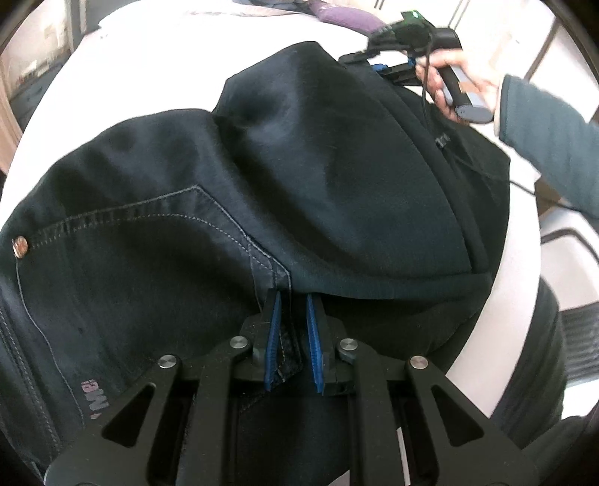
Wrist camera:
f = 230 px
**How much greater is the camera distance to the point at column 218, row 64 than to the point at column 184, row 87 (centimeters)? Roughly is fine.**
6

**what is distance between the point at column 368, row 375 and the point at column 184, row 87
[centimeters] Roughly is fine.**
46

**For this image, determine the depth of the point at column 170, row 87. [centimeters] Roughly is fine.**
31

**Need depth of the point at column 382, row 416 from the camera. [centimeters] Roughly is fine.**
5

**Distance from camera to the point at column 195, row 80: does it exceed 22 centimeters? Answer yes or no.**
Yes

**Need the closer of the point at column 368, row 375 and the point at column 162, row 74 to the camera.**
point at column 368, row 375

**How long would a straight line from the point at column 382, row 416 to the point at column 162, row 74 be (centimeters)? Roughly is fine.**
57

